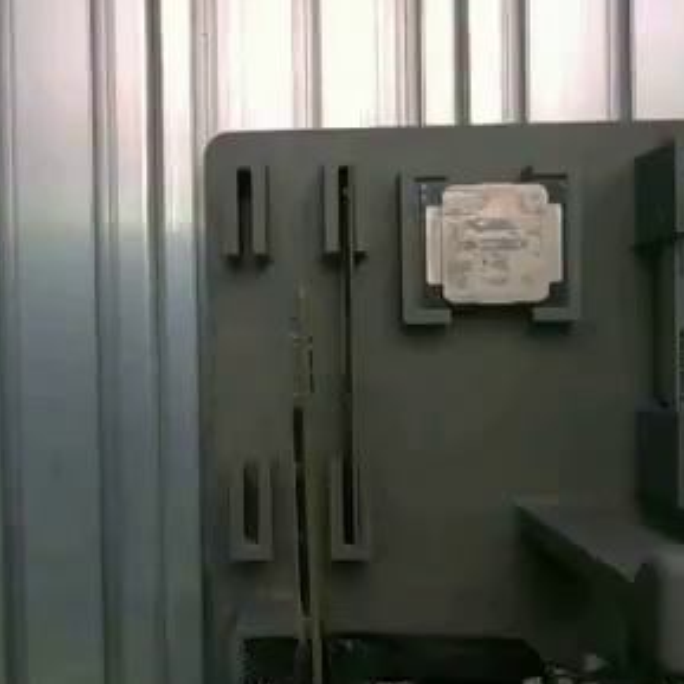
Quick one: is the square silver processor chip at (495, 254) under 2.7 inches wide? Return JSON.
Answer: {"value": true}
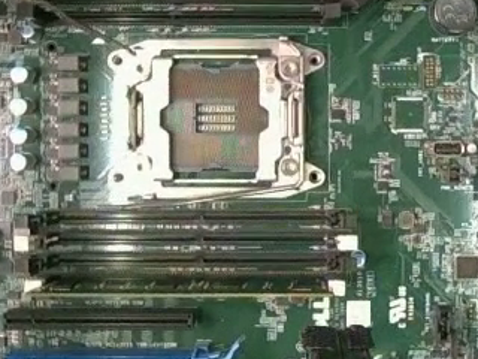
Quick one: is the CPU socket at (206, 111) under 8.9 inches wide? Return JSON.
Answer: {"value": true}
